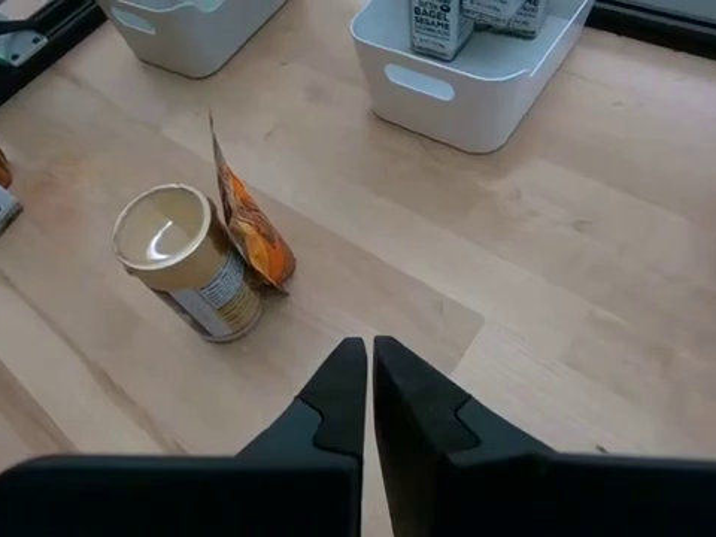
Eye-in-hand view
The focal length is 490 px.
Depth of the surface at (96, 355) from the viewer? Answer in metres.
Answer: 0.346 metres.
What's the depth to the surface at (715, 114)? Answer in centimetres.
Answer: 39.0 centimetres.
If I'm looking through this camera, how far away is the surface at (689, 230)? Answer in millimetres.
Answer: 345 millimetres.
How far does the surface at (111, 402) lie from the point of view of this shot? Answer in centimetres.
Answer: 32.7 centimetres.
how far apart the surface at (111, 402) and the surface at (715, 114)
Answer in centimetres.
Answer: 49.9 centimetres.
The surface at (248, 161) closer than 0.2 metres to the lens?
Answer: No.
